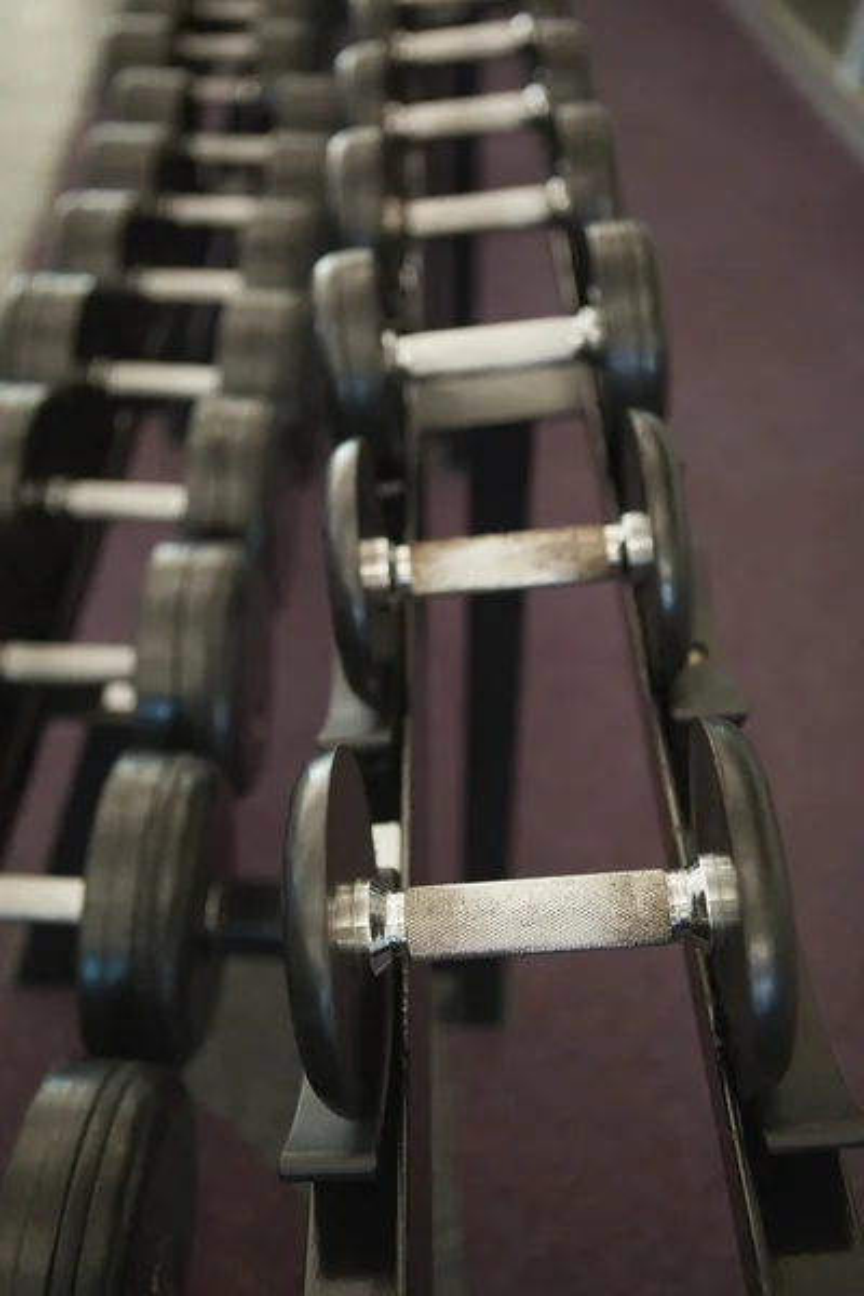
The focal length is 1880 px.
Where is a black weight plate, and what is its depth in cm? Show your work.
Location: (759, 906)
Edge pixels: (724, 720), (767, 1087)
Apparent size = √((767 − 724)² + (1087 − 720)²) = 370 px
Physical size ≈ 16.6 cm
Distance from the camera = focal length × physical size / apparent size = 1880 × 16.6 / 370 = 84.3 cm
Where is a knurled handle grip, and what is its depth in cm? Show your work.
Location: (538, 916)
Edge pixels: (405, 925), (668, 908)
Apparent size = √((668 − 405)² + (925 − 908)²) = 264 px
Physical size ≈ 12.6 cm
Distance from the camera = focal length × physical size / apparent size = 1880 × 12.6 / 264 = 89.7 cm
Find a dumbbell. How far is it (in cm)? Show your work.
Location: (534, 923)
Edge pixels: (288, 940), (789, 901)
Apparent size = √((789 − 288)² + (940 − 901)²) = 503 px
Physical size ≈ 23.6 cm
Distance from the camera = focal length × physical size / apparent size = 1880 × 23.6 / 503 = 88.2 cm
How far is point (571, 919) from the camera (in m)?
0.893
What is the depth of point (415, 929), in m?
0.904
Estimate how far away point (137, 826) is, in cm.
112.4
